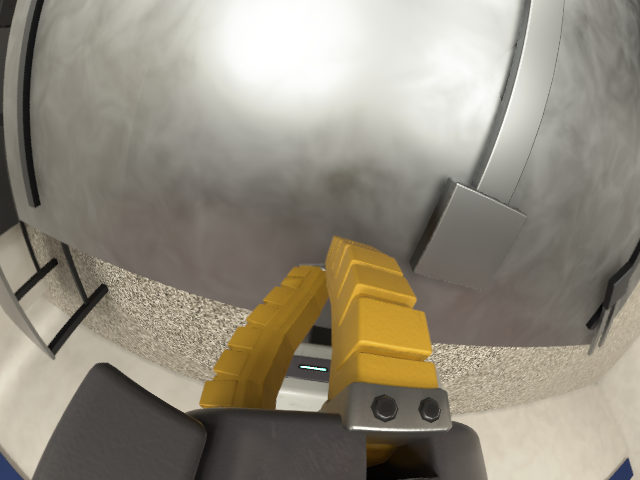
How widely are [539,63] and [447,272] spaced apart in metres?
0.176

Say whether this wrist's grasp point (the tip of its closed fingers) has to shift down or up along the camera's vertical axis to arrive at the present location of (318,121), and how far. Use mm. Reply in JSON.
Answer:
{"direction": "up", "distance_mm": 93}

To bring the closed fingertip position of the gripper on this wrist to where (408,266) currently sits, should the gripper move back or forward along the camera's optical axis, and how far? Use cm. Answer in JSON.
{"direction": "forward", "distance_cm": 5.6}

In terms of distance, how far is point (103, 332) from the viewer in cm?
193.3

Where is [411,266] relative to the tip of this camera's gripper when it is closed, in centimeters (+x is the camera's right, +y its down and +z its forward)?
(6.1, 0.2, 4.5)

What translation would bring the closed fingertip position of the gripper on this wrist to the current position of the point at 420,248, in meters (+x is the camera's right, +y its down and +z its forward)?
(0.065, -0.012, 0.037)

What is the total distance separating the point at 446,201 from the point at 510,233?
0.214 feet

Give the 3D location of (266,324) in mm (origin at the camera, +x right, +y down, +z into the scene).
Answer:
(-23, 37, 104)

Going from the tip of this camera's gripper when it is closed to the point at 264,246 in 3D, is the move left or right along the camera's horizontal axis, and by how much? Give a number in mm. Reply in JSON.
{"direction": "left", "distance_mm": 52}

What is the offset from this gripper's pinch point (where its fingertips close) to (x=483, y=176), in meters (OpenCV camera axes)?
(0.103, -0.062, 0.005)

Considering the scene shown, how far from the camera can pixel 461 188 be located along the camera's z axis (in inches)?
5.70

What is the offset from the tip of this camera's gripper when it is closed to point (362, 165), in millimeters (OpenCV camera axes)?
(19, -67, 20)

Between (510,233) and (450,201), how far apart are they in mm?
64

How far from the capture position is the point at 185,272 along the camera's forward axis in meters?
0.218

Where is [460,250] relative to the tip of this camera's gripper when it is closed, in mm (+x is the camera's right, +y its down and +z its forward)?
(94, -11, 27)

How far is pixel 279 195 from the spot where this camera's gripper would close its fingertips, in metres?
0.071

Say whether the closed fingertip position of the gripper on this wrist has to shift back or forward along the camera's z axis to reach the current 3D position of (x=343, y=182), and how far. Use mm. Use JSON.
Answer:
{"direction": "forward", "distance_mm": 27}

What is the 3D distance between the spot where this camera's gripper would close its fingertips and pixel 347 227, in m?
0.052

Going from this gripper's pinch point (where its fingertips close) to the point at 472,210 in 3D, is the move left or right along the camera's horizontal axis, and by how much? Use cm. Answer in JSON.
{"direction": "right", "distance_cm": 9.5}

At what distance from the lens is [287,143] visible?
6.15 inches
